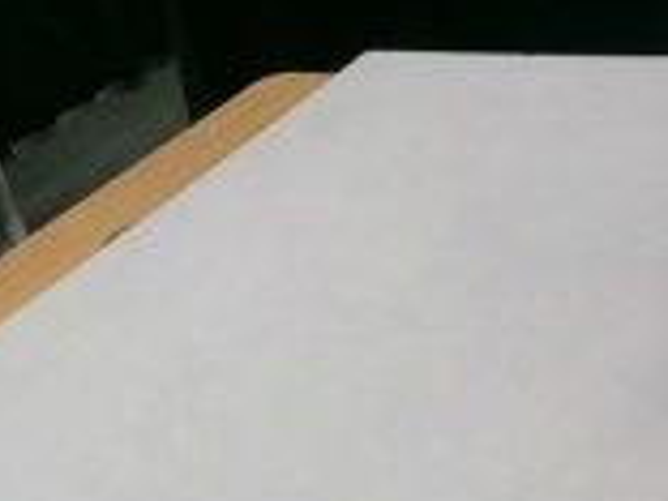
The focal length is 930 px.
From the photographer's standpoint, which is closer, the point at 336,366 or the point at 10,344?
the point at 336,366

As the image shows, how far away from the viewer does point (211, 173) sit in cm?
57.9

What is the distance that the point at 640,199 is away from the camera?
464 millimetres

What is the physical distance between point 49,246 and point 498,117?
28.9 centimetres

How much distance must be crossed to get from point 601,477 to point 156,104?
2352 millimetres

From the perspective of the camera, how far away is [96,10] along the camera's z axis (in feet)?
8.478

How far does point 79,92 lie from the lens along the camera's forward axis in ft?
8.484

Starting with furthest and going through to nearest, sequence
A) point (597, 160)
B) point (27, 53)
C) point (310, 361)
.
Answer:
point (27, 53), point (597, 160), point (310, 361)

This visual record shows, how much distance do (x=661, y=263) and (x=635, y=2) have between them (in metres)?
0.772

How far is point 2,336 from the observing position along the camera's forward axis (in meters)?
0.458

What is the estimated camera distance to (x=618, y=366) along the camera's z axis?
365mm

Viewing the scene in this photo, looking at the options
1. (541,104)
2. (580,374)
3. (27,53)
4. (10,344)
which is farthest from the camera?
(27,53)

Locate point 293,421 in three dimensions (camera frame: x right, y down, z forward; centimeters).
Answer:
(-1.7, 6.7, 36.7)

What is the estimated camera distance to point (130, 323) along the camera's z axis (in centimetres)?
45.1

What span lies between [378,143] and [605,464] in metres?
0.292

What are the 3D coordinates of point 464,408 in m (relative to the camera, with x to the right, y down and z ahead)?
(0.048, 0.059, 0.358)

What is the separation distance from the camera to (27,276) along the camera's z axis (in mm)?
552

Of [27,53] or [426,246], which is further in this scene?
[27,53]

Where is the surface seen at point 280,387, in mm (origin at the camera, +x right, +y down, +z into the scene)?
(-23, 57, 387)

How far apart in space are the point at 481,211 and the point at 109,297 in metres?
0.194

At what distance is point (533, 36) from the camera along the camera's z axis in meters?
1.224

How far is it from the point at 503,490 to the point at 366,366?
88mm
